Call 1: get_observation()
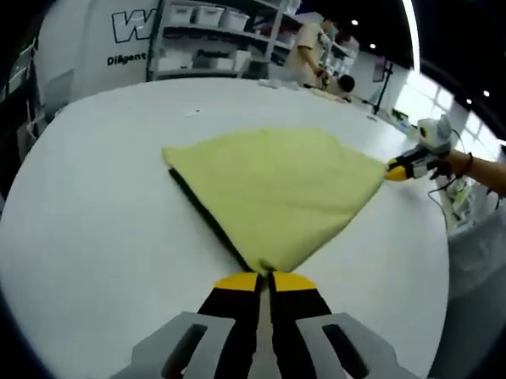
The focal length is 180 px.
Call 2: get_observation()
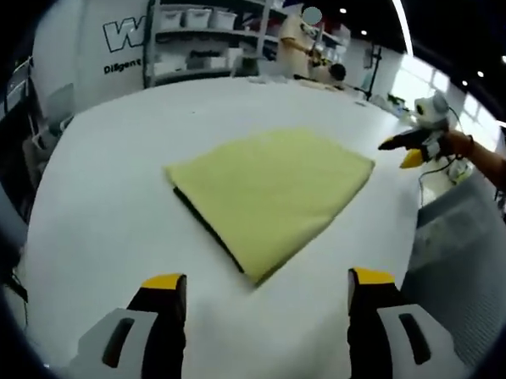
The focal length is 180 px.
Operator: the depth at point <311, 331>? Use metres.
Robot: 0.122
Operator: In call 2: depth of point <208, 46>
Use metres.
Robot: 2.051
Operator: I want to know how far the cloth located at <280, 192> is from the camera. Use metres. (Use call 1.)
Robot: 0.187
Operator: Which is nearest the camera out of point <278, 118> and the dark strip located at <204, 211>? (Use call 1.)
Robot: dark strip located at <204, 211>
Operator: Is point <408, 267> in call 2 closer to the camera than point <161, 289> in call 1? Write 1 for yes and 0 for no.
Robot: 0
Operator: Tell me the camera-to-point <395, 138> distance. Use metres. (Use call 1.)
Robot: 0.773
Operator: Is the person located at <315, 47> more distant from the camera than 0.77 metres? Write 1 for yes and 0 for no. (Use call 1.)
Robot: 1
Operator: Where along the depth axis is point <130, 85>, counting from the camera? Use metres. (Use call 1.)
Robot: 1.600
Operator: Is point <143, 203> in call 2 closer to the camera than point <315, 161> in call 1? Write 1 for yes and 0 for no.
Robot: 1
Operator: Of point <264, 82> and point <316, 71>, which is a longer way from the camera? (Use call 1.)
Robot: point <316, 71>
